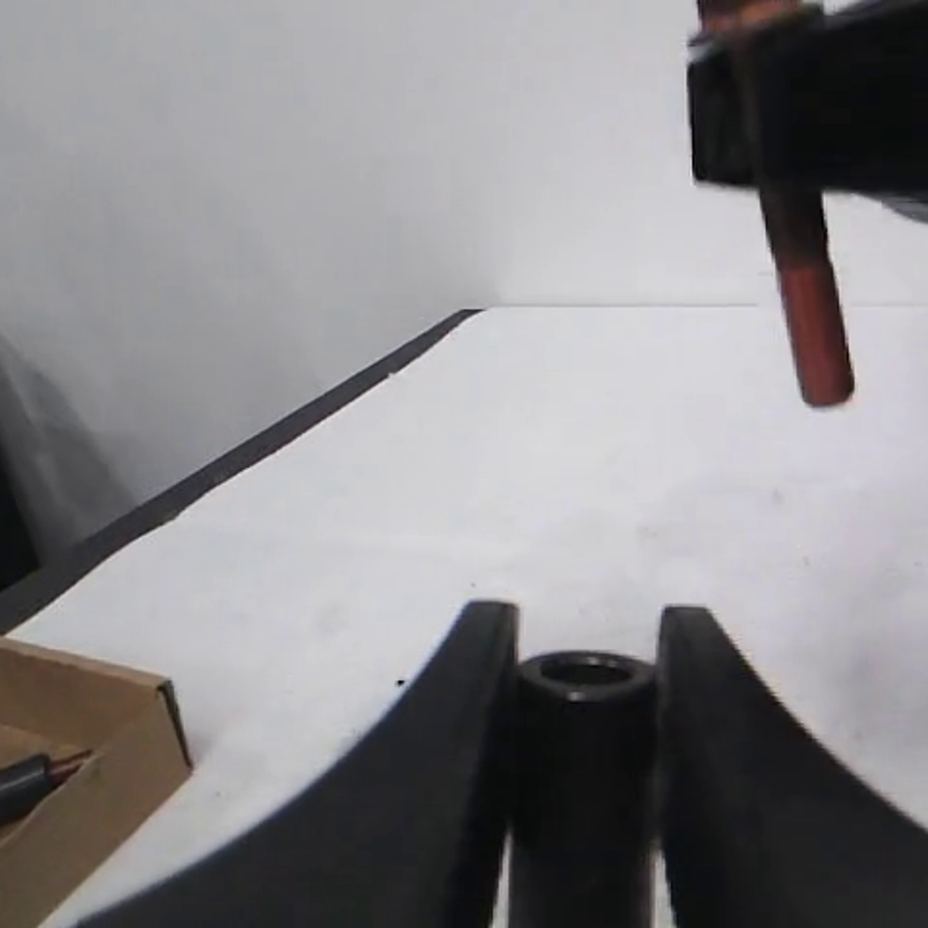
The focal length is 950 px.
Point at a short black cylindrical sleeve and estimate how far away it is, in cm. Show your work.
Location: (580, 774)
Endpoints: (512, 788), (654, 791)
Apparent span = √((654 − 512)² + (791 − 788)²) = 142 px
Real span ≈ 1.6 cm
Distance = focal length × real span ÷ apparent span = 950 × 1.6 ÷ 142 = 10.7 cm
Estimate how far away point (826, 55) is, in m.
0.139
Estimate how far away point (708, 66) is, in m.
0.152
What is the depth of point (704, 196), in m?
0.731
